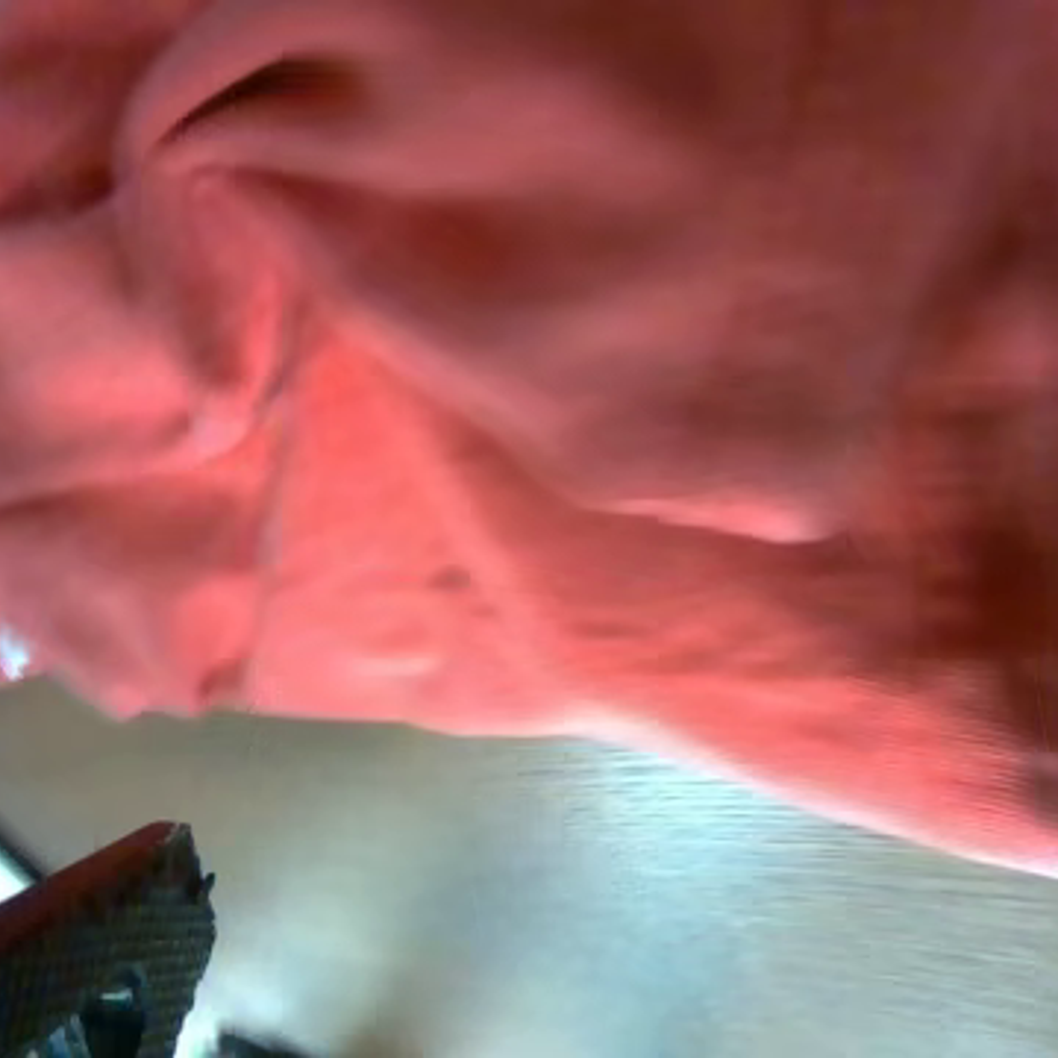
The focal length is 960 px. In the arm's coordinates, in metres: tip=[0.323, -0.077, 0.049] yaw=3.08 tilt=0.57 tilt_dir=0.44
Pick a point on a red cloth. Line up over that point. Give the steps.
Red cloth: at (289, 392)
Going straight down, the gripper lands at: (831, 584)
Gap right in the image ≈ -0.096 m
Gap up in the image ≈ 0.002 m
Image right, in the arm's axes = (cos(yaw), sin(yaw)) = (cos(3.08), sin(3.08)) = (-0.998, 0.062)
Image up, in the arm's axes = (-sin(yaw), cos(yaw)) = (-0.062, -0.998)
Move = gap right * image right + gap up * image up = -0.096 * (-0.998, 0.062) + 0.002 * (-0.062, -0.998) = (0.096, -0.008) m
Goal = tip + move = (0.323, -0.077) + (0.096, -0.008) = (0.419, -0.085) m
Distance to move = sqrt(0.096^2 + (-0.008)^2) = 0.096 m
Lined up before moving (within 0.02 m)? 0.096 >= 0.02, so no
